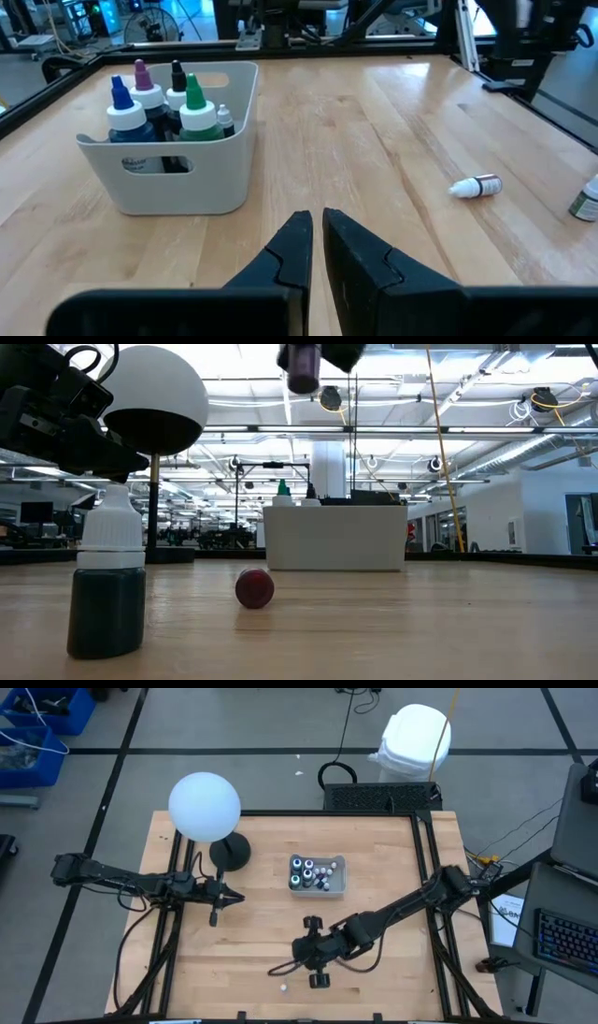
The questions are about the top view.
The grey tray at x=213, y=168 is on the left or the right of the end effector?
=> left
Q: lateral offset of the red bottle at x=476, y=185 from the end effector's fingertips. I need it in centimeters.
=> 16.5 centimeters right
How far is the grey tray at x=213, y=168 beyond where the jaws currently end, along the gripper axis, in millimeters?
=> approximately 142 millimeters
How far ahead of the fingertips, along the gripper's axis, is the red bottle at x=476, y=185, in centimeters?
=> approximately 17.0 centimeters
